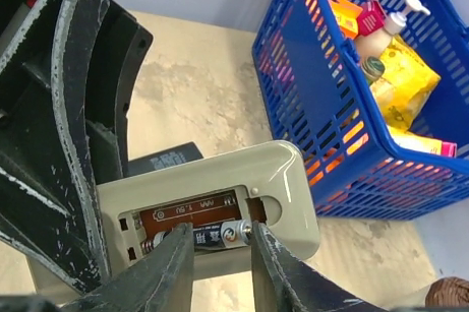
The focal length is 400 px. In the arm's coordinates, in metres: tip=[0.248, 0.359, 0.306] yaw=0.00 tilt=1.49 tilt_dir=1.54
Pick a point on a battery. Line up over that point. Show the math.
Battery: at (225, 235)
Going straight down, the gripper lands at: (215, 238)
Offset right in the picture ~ 0.003 m
Offset up in the picture ~ 0.001 m
Picture right, in the arm's axes = (cos(yaw), sin(yaw)) = (cos(0.00), sin(0.00)) = (1.000, 0.000)
Picture up, in the arm's axes = (-sin(yaw), cos(yaw)) = (0.000, 1.000)
Move = offset right * picture right + offset up * picture up = 0.003 * (1.000, 0.000) + 0.001 * (0.000, 1.000) = (0.003, 0.001) m
Goal = tip + move = (0.248, 0.359) + (0.003, 0.001) = (0.251, 0.360) m
Distance to move = sqrt(0.003**2 + 0.001**2) = 0.003 m
Already lined up (within 0.02 m)? 0.003 < 0.02, so yes
